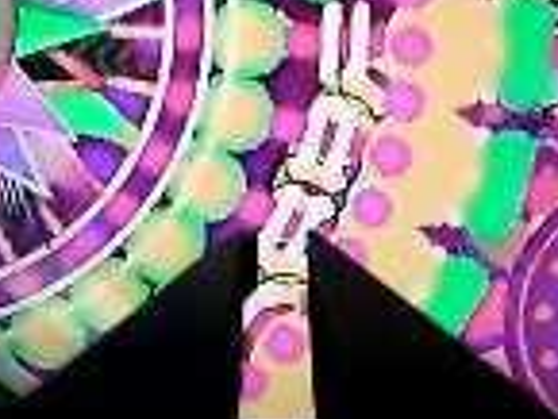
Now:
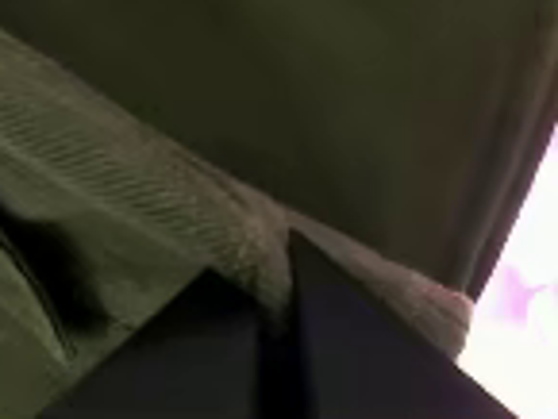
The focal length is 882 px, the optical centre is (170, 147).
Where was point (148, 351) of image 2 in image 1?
on the gripper
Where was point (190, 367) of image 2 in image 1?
on the gripper
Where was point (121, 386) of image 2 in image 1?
on the gripper
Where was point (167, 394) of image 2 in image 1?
on the gripper
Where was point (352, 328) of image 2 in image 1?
on the gripper
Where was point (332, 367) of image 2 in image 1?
on the gripper
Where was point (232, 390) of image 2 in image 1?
on the gripper
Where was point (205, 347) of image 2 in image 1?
on the gripper
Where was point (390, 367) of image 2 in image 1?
on the gripper
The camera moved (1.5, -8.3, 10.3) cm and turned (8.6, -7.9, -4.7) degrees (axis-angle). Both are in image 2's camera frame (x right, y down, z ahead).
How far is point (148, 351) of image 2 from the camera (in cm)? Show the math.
Match in image 1: it moves with the camera, so can't triangulate
Estimated depth ≈ 11.5 cm
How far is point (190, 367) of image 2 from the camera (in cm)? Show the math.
Match in image 1: it moves with the camera, so can't triangulate
Estimated depth ≈ 11.1 cm
